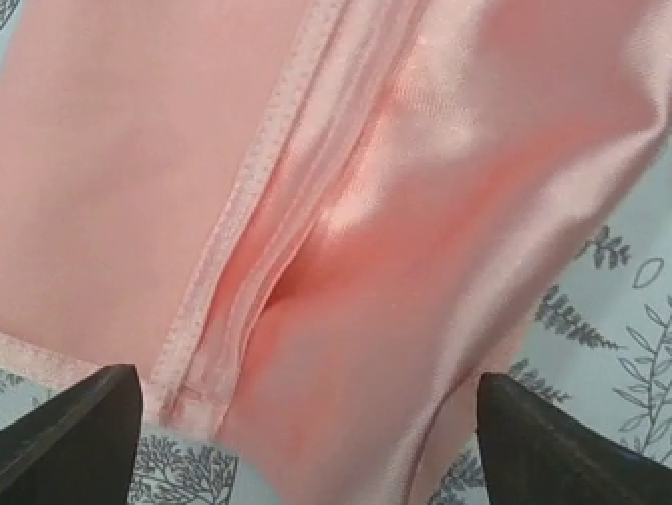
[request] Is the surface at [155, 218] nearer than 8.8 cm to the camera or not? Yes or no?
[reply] no
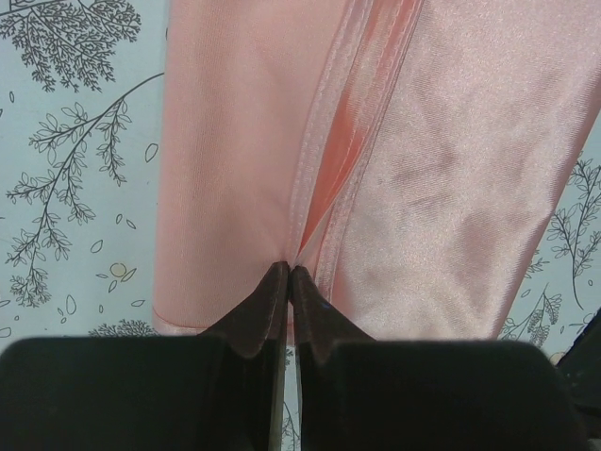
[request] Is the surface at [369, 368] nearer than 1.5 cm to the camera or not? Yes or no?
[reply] no
